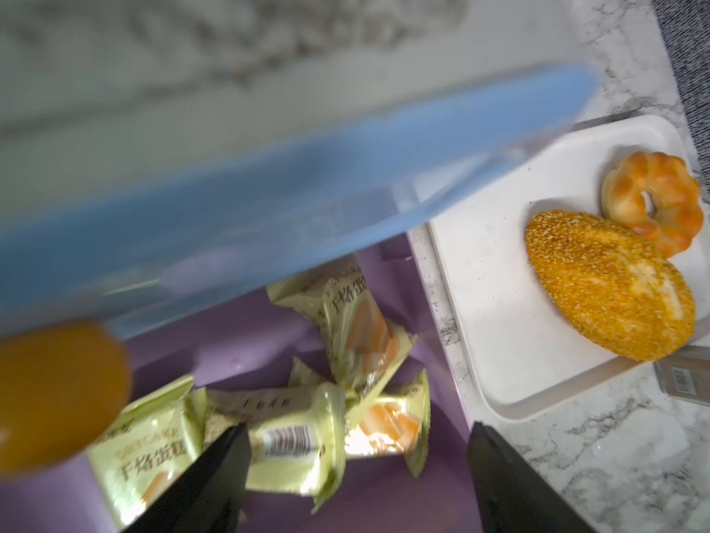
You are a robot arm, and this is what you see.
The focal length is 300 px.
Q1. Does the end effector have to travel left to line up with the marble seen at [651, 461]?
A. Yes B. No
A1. B. No

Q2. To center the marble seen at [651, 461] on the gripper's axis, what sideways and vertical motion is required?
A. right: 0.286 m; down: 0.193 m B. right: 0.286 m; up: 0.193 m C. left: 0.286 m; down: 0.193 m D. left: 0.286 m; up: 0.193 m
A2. A. right: 0.286 m; down: 0.193 m

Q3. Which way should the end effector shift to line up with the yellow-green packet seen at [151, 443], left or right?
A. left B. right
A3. A. left

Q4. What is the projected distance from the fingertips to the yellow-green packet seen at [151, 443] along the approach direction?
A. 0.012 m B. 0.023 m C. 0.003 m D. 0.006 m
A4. B. 0.023 m

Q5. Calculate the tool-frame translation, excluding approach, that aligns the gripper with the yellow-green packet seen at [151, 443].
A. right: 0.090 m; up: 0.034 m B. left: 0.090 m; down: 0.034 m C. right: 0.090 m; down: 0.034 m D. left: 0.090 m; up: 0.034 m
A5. B. left: 0.090 m; down: 0.034 m

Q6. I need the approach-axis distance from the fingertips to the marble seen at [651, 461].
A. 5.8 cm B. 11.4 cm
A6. B. 11.4 cm

